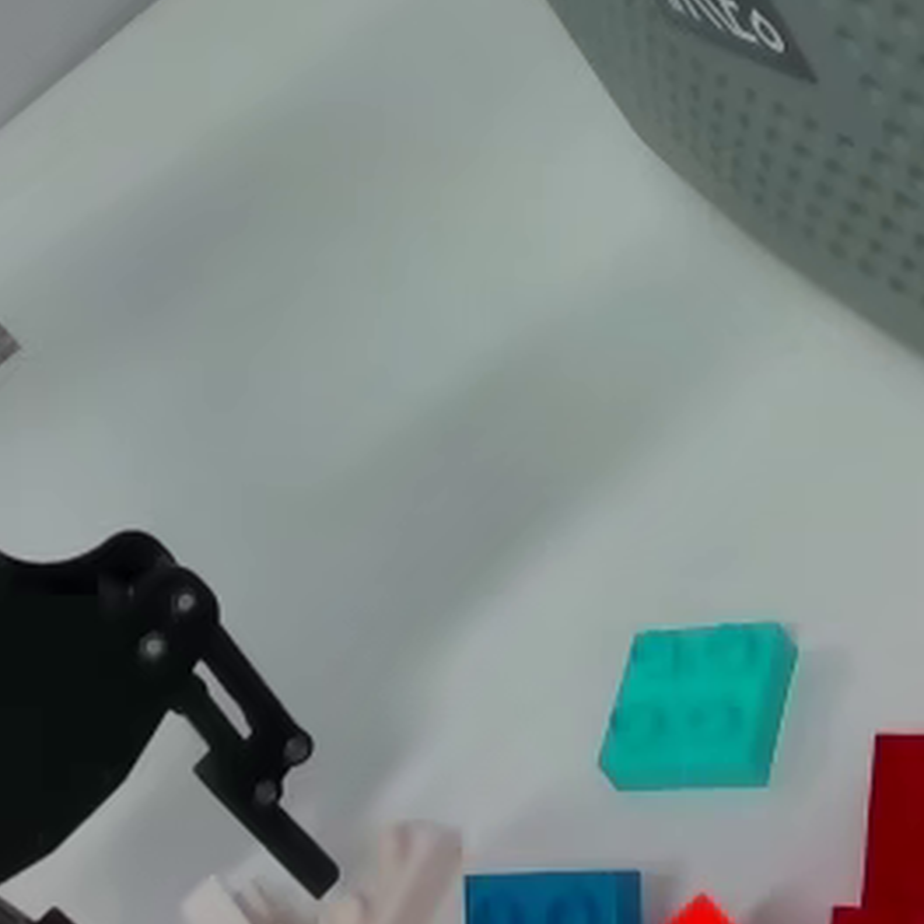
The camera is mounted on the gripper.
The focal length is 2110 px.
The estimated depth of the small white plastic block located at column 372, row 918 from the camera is 41.6 cm.
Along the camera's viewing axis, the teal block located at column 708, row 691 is 39.2 cm out.
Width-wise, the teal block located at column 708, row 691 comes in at 3.1 cm.
